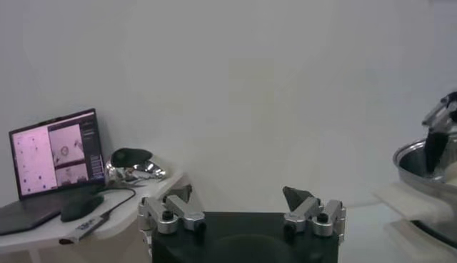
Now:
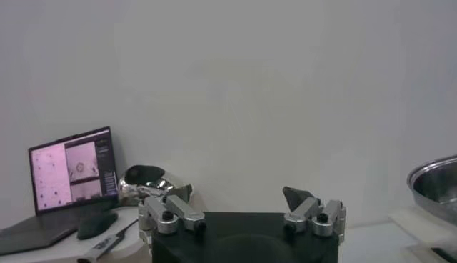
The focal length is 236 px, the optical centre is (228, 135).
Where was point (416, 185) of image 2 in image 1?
[402, 162]
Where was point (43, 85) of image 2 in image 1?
[22, 65]
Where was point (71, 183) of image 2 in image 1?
[56, 167]
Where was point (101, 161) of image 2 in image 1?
[87, 144]
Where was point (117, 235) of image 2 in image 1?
[101, 216]
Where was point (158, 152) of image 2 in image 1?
[146, 135]
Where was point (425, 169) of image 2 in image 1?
[411, 147]
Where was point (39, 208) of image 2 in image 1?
[23, 193]
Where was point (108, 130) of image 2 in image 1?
[94, 112]
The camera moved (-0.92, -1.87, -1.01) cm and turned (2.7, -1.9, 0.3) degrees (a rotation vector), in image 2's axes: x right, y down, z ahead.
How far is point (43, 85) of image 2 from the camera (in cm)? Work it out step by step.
Match in image 1: (22, 65)
Lens distortion: small
Corrected for the turn = (22, 65) rotated by (-2.7, 1.9, -0.3) degrees = (37, 80)
Parallax in x = 37 - 43 = -6 px, too small to triangulate
Depth by eye ≈ 83.4 cm
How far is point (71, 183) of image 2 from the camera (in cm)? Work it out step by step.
Match in image 1: (56, 167)
Lens distortion: small
Corrected for the turn = (56, 167) rotated by (-2.7, 1.9, -0.3) degrees = (67, 178)
Parallax in y = 178 - 183 = -5 px, too small to triangulate
Depth by eye ≈ 79.2 cm
